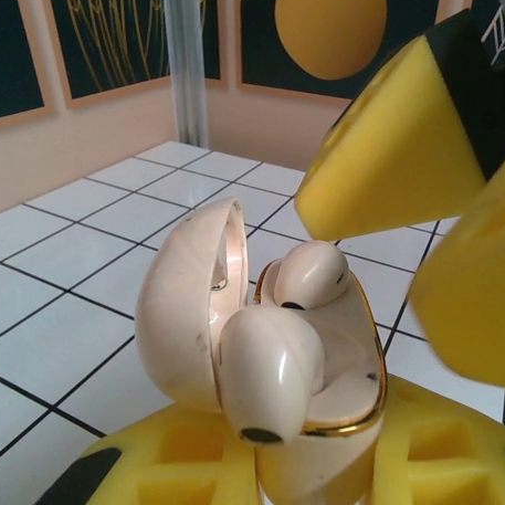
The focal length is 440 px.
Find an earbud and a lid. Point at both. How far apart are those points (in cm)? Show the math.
Earbud: pixel (315, 273), depth ≈ 8.8 cm
Lid: pixel (195, 286), depth ≈ 6.7 cm
Gap in the image plane ≈ 1.9 cm
Depth gap = 8.8 − 6.7 = 2.1 cm
Total distance = √(gap in the image plane² + depth gap²) = √(1.9² + 2.1²) = 2.8 cm
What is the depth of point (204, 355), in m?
0.06
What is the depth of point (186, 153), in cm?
75.0
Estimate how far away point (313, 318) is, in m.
0.08
